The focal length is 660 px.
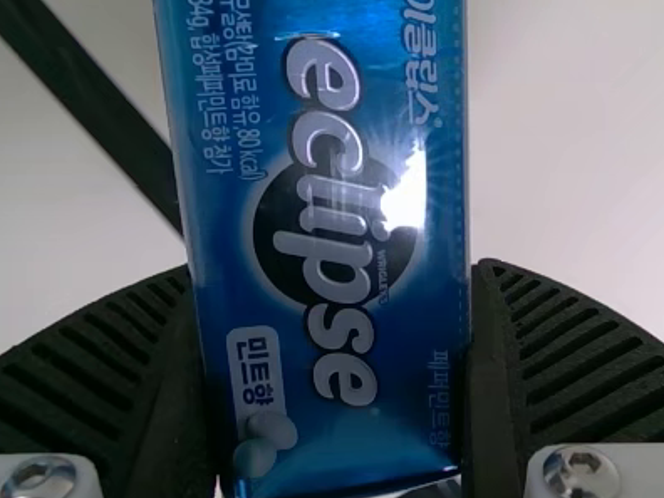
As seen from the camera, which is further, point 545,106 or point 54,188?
point 54,188

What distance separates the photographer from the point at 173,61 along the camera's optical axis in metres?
0.078

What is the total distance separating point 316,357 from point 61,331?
1.41 inches

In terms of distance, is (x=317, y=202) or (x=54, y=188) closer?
(x=317, y=202)

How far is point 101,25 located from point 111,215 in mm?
58

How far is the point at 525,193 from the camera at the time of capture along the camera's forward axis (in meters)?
0.194

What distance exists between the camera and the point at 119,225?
8.58 inches

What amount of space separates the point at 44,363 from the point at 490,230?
14.2cm

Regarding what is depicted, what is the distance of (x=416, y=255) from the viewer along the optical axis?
0.282ft

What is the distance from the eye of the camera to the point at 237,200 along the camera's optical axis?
3.25 inches

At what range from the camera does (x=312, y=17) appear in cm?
7.7

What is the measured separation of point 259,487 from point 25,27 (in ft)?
0.548

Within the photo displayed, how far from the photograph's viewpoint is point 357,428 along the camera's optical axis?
91 millimetres

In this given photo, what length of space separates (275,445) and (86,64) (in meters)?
0.153

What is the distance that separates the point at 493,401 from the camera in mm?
79

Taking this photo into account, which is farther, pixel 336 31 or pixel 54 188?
pixel 54 188

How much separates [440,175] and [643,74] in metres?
0.127

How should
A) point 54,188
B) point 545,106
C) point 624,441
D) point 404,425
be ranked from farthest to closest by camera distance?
point 54,188, point 545,106, point 404,425, point 624,441

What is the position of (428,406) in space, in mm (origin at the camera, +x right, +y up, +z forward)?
(14, -22, 91)

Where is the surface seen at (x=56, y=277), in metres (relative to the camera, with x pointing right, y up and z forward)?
(-0.091, -0.009, 0.228)

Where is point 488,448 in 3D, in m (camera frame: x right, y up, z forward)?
(0.017, -0.022, 0.072)

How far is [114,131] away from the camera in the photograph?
208 mm

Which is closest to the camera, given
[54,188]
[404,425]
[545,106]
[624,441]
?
[624,441]
